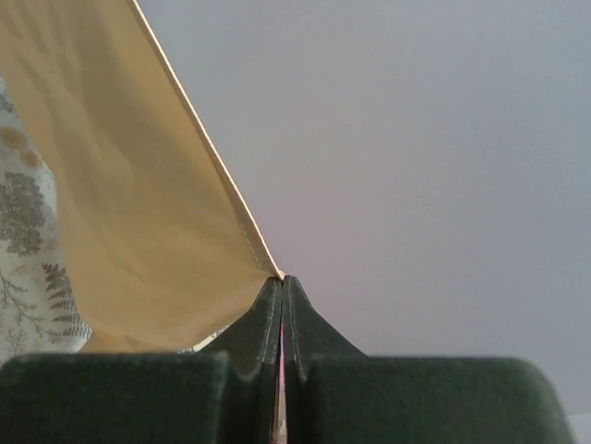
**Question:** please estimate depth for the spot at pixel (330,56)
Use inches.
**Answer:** 29.2 inches.

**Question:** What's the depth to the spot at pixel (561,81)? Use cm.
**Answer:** 59.2 centimeters.

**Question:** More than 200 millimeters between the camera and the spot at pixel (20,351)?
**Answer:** Yep.

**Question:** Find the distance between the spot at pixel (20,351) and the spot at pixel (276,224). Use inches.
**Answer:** 20.1 inches.

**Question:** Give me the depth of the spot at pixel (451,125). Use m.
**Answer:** 0.665 meters.

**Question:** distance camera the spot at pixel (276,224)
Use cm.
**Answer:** 85.6 centimeters.

